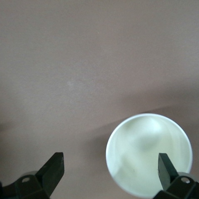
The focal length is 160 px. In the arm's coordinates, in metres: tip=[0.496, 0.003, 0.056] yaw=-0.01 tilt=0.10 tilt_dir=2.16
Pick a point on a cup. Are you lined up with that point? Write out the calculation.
Cup: at (149, 153)
Spot straight below the gripper: (111, 162)
Error right in the image ≈ 0.045 m
Error up in the image ≈ -0.012 m (as if seen from straight overhead; perspective puts the point's pixel above the landing spot)
Image right, in the arm's axes = (cos(yaw), sin(yaw)) = (cos(-0.01), sin(-0.01)) = (1.000, -0.010)
Image up, in the arm's axes = (-sin(yaw), cos(yaw)) = (0.010, 1.000)
Move = error right × image right + error up × image up = 0.045 × (1.000, -0.010) + (-0.012) × (0.010, 1.000) = (0.045, -0.012) m
New position = tip + move = (0.496, 0.003) + (0.045, -0.012) = (0.541, -0.009) m
Distance to move = √(0.045² + (-0.012)²) = 0.047 m
Lined up (within 0.02 m)? 0.047 ≥ 0.02, so no
